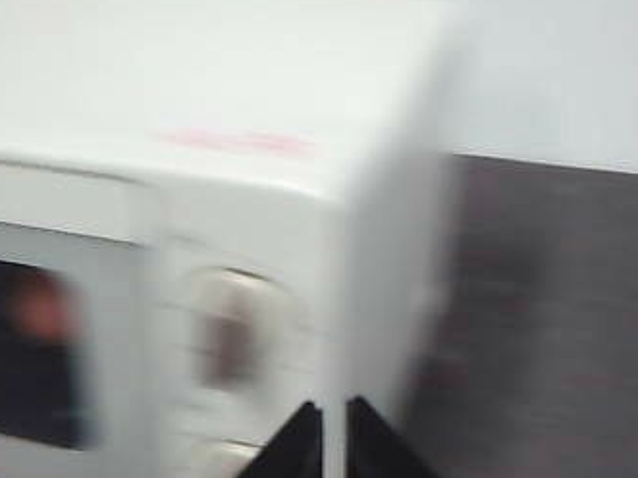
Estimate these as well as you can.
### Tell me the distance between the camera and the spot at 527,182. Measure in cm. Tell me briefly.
It's roughly 71.3 centimetres from the lens.

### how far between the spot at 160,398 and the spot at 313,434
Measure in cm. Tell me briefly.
I get 22.2 centimetres.

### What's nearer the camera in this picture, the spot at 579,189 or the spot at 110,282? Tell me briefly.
The spot at 110,282 is the nearer one.

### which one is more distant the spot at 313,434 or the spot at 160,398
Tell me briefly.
The spot at 160,398 is deeper.

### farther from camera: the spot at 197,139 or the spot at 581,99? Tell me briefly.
the spot at 581,99

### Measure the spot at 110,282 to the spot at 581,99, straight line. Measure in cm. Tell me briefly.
Approximately 51.3 centimetres.

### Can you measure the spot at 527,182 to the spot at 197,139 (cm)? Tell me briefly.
Estimated: 47.6 centimetres.

